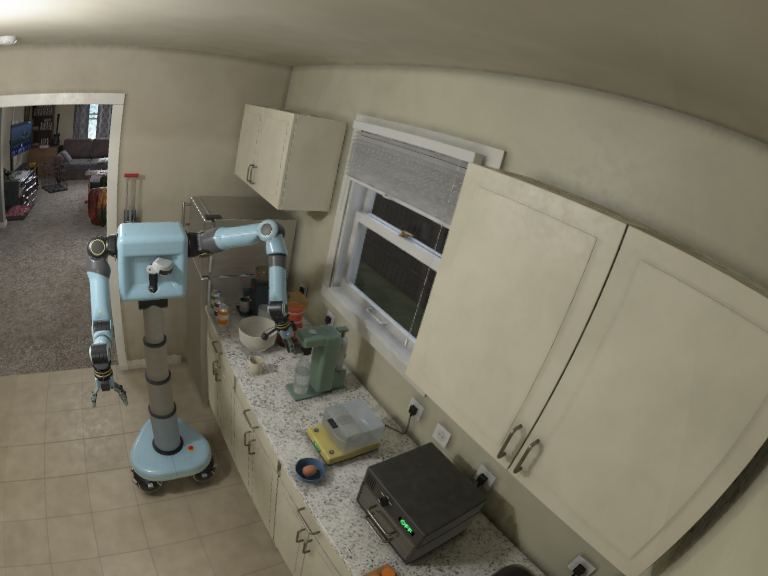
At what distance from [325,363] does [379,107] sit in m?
1.22

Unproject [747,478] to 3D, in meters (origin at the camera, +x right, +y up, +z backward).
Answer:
(0.765, -0.401, -0.520)

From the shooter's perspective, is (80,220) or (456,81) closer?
(456,81)

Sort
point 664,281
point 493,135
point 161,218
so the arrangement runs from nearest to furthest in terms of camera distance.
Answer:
point 664,281 < point 493,135 < point 161,218

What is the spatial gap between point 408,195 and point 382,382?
2.915ft

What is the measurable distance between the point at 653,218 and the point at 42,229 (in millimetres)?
7015

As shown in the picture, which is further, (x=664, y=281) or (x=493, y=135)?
(x=493, y=135)

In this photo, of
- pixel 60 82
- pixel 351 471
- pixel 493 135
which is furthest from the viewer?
pixel 60 82

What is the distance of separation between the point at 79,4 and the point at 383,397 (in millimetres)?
2042

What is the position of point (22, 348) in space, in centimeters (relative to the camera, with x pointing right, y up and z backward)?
(-318.2, -53.3, -246.3)

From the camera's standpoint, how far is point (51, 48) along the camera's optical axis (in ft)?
4.89

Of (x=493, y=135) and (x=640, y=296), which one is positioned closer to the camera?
(x=640, y=296)

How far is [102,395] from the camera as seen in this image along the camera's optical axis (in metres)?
2.42

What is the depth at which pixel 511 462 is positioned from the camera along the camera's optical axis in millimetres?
915

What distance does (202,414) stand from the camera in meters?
2.62

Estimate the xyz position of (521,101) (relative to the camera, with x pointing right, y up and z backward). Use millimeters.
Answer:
(451, 612, -1158)

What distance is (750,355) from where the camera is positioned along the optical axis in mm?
471

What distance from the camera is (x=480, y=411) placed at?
989 mm

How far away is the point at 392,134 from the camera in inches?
62.47

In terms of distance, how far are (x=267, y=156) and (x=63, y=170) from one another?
23.845 ft

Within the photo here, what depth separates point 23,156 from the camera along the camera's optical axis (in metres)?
6.03

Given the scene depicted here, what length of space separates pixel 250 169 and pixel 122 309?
58.18 inches

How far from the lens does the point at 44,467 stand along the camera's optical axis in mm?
1692
